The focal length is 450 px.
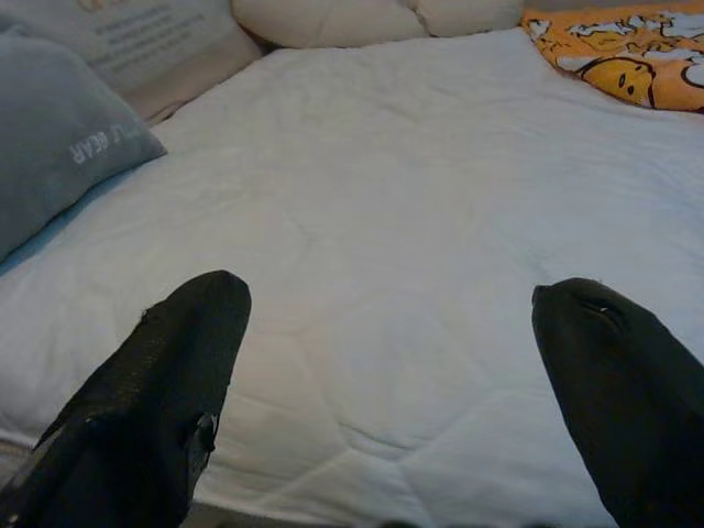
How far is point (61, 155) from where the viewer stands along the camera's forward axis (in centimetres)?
53.3

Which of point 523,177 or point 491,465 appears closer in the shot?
point 491,465

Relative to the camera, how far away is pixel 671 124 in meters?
0.58

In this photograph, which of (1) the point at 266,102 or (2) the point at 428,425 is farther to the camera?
(1) the point at 266,102

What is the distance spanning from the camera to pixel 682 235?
0.40 metres

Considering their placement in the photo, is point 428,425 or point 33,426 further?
point 33,426

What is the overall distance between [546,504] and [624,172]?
0.38 meters

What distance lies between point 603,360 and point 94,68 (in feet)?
2.96

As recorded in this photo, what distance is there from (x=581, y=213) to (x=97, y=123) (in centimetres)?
59.4

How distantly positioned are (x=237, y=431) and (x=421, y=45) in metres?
1.03

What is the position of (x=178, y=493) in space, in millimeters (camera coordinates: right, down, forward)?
(-26, 34, 67)

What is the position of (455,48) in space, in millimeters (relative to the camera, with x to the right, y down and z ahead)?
(226, -490, 1014)

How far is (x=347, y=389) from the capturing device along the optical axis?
0.33 metres

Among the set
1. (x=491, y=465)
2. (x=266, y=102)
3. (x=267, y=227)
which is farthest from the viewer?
(x=266, y=102)

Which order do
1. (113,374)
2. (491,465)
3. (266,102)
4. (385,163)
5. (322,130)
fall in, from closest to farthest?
(113,374), (491,465), (385,163), (322,130), (266,102)

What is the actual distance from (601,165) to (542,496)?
15.31 inches

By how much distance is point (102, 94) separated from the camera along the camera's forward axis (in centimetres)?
61.5

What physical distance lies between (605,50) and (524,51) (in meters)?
0.16

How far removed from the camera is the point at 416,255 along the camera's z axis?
0.42 m

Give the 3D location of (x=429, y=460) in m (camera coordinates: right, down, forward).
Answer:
(0.048, 0.128, 0.295)

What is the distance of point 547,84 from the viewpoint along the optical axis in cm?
76.7

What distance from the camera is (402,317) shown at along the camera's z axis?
36.2 cm

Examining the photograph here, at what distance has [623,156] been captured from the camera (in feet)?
1.73
